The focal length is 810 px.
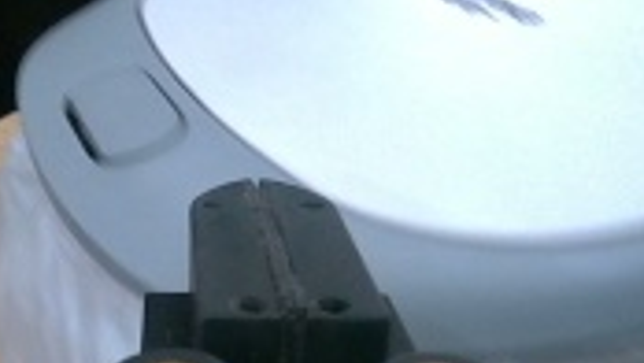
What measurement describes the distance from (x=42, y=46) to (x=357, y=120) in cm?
9.7

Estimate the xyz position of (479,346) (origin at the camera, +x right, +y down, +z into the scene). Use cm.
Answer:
(2.0, 2.2, 11.0)

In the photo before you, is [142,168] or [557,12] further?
[557,12]

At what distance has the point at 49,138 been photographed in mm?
174

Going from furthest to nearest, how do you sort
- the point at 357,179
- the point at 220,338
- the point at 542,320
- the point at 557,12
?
the point at 557,12 → the point at 357,179 → the point at 542,320 → the point at 220,338

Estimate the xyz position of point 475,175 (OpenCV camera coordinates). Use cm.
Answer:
(2.7, -0.1, 15.3)

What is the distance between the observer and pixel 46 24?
1.539 meters

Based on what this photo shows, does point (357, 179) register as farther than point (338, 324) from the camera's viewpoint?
Yes

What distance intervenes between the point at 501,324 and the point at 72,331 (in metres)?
0.085

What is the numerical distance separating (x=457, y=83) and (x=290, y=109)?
0.121 feet

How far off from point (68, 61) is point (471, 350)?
138mm

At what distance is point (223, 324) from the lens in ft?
0.260

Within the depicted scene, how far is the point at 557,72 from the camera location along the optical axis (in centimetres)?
18.5

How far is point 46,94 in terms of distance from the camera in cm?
19.0

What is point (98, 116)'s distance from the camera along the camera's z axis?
0.177 m

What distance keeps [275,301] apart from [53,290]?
9.7 cm

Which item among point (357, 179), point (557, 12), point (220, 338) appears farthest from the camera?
point (557, 12)

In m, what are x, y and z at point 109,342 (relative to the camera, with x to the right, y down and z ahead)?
(-0.039, 0.030, 0.143)

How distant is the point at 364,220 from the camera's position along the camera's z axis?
133 millimetres

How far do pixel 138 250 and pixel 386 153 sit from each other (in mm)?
53

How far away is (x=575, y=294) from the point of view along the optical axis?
0.133 metres

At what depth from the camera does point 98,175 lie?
16.1 centimetres

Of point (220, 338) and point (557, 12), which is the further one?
point (557, 12)
